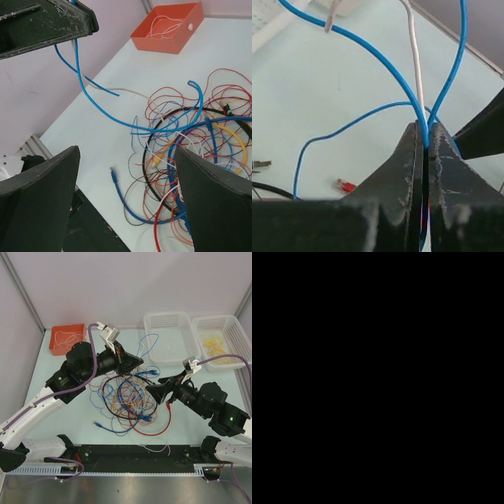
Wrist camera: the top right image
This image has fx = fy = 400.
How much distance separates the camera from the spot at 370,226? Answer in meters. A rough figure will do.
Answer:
approximately 0.04 meters
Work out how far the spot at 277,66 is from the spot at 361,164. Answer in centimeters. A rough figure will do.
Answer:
approximately 19 centimeters
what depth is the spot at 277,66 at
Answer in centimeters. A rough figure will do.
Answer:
approximately 60 centimeters
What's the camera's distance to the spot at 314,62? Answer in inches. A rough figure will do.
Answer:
approximately 25 inches
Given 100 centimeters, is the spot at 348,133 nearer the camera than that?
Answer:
yes
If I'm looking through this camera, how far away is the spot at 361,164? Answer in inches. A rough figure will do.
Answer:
approximately 23 inches
